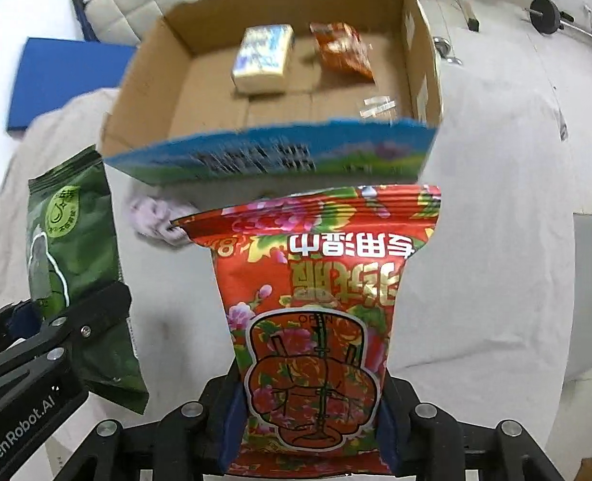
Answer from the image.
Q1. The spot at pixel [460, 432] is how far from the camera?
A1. 2.1 inches

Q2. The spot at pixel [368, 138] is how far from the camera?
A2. 9.3 inches

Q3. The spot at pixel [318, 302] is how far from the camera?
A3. 3.0 inches

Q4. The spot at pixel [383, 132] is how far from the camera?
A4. 8.8 inches

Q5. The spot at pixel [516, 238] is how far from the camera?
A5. 10.6 inches

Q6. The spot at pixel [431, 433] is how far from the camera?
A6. 2.2 inches

